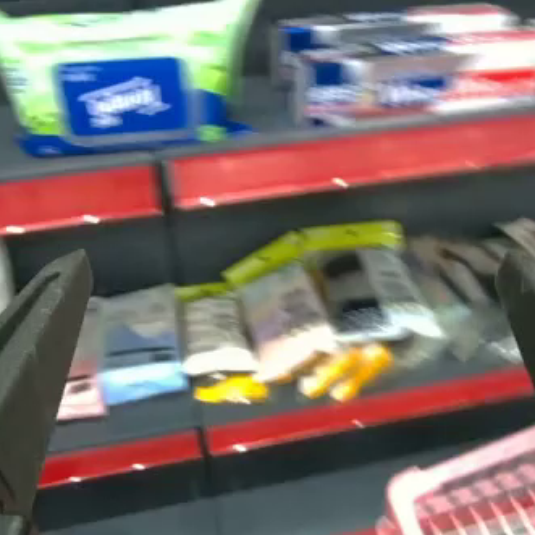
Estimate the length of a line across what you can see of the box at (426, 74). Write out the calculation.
Real size: about 6.3 cm
Edges: (423, 38), (431, 112)
Apparent size = sqrt((431 - 423)^2 + (112 - 38)^2) = 74 px
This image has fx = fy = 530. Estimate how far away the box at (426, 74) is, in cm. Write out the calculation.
Distance from the camera = focal length * real size / apparent size = 530 * 6.3 / 74 = 45.1 cm
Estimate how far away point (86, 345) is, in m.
0.801
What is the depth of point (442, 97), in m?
0.473
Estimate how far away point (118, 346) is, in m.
0.800
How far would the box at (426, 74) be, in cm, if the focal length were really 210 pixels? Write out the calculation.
Distance from the camera = focal length * real size / apparent size = 210 * 6.3 / 74 = 17.9 cm
